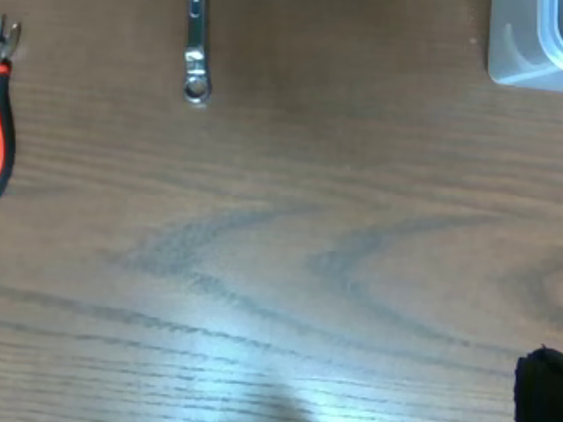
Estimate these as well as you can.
Is pixel (445, 161) less than 20 cm from the camera? Answer: No
Quick check: how far is pixel (32, 208) from pixel (342, 213) in cm? Leave out the unit. Answer: 18.1
Work out how far pixel (86, 126) is from pixel (168, 14). Use cm. Leave out the unit. Answer: 8.1
Let me check the distance from pixel (89, 346) to pixel (445, 161). Use cm. Leave out the unit. Answer: 23.0
what is distance of pixel (168, 14) to the camera
Use cm. Leave out the unit. Answer: 32.0
please estimate depth for pixel (342, 213)
Use cm. Leave out the unit. Answer: 32.6
